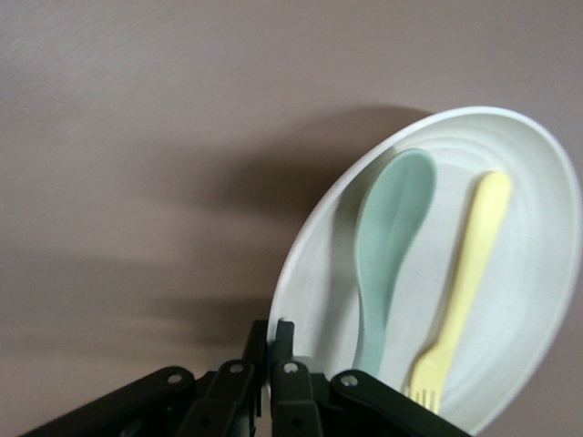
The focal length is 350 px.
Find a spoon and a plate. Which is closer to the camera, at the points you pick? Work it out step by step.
Spoon: pixel (386, 254), depth ≈ 17.9 cm
Plate: pixel (534, 300), depth ≈ 22.6 cm
Comparison: 17.9 < 22.6
Closer: spoon
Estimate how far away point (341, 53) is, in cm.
17.2
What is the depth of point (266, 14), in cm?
16.1
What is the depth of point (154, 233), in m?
0.18
